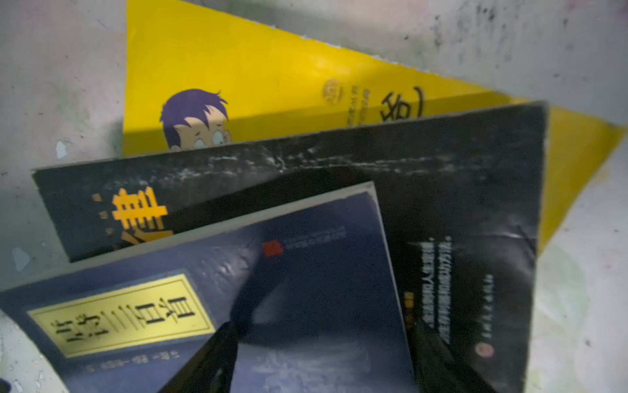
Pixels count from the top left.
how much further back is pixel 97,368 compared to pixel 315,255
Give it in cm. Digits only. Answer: 2.7
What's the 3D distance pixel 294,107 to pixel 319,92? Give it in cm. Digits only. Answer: 1.3
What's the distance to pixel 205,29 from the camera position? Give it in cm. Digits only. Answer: 10.1
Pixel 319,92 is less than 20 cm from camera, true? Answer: yep
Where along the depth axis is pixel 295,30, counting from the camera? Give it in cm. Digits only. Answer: 11.3
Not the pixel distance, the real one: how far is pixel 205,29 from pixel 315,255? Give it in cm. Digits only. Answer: 10.7
